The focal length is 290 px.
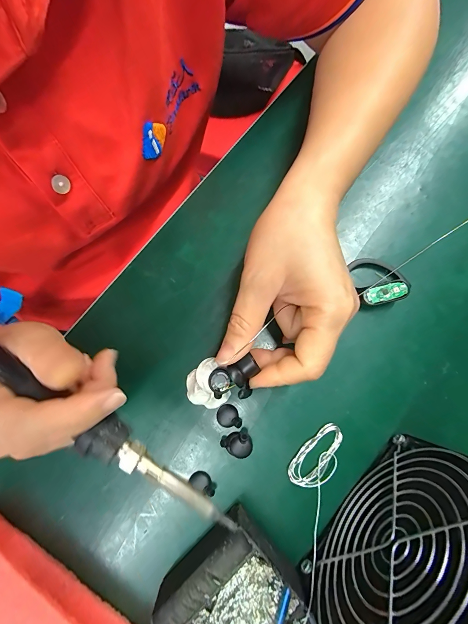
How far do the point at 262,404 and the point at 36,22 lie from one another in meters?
0.25

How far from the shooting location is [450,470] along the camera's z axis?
0.15 metres

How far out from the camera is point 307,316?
0.16 meters

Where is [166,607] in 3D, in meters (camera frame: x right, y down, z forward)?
(-0.039, 0.168, 0.167)

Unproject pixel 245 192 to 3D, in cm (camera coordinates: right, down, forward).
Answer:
(1.0, -10.4, 25.6)

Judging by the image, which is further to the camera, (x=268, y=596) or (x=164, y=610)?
(x=268, y=596)

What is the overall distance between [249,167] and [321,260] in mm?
151

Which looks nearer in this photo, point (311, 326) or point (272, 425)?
point (311, 326)

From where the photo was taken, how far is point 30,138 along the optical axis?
0.559ft

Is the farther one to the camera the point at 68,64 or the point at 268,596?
the point at 268,596

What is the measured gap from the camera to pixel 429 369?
0.23 metres

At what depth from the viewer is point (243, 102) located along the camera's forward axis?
0.59 metres

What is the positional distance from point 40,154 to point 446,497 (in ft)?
0.95

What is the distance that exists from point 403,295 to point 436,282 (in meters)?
0.04

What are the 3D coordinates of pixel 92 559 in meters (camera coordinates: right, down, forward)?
(-0.099, 0.172, 0.204)

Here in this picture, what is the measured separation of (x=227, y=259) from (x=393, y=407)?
17.3cm

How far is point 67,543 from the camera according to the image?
0.666ft

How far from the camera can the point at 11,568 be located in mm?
179

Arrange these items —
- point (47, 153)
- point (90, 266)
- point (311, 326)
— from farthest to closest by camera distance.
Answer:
1. point (90, 266)
2. point (47, 153)
3. point (311, 326)

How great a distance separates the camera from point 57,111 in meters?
0.17

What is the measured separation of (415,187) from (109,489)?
348 millimetres

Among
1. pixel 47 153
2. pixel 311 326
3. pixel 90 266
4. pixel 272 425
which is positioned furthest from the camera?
pixel 90 266

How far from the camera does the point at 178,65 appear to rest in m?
0.20
